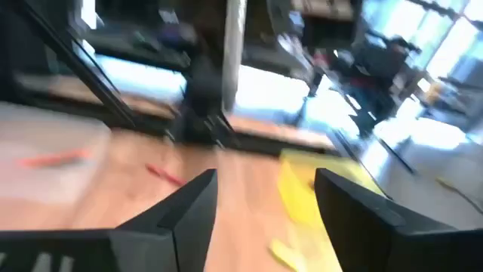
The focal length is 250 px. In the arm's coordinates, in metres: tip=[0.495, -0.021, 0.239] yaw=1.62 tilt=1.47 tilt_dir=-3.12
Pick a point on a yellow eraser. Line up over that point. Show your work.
Yellow eraser: pixel (283, 253)
Where the gripper would land: below the image
Gap right in the image ≈ 0.113 m
Gap up in the image ≈ 0.158 m
Image right, in the arm's axes = (cos(yaw), sin(yaw)) = (cos(1.62), sin(1.62)) = (-0.049, 0.999)
Image up, in the arm's axes = (-sin(yaw), cos(yaw)) = (-0.999, -0.049)
Move = gap right * image right + gap up * image up = 0.113 * (-0.049, 0.999) + 0.158 * (-0.999, -0.049) = (-0.163, 0.105) m
New position = tip + move = (0.495, -0.021) + (-0.163, 0.105) = (0.332, 0.084) m
Length of the move = sqrt((-0.163)^2 + 0.105^2) = 0.194 m
Lined up before the move (within 0.02 m)? 0.194 >= 0.02, so no
